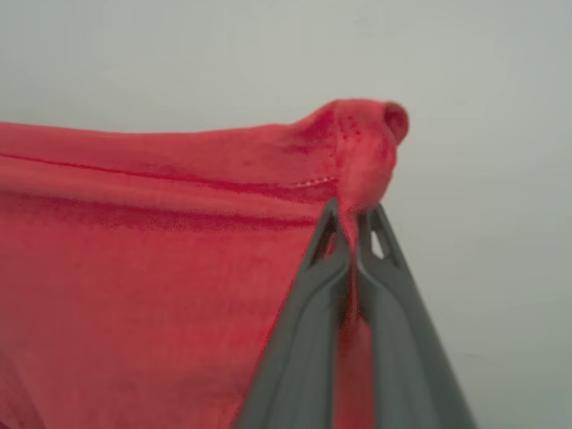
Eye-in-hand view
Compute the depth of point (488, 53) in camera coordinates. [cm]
Roughly 34.1 cm.
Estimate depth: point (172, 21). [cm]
Roughly 40.7 cm.
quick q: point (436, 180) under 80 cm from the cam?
Yes.
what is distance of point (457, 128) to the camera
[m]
Roughly 0.377 m.
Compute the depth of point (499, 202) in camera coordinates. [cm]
Roughly 39.2 cm.
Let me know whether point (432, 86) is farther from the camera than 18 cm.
Yes.
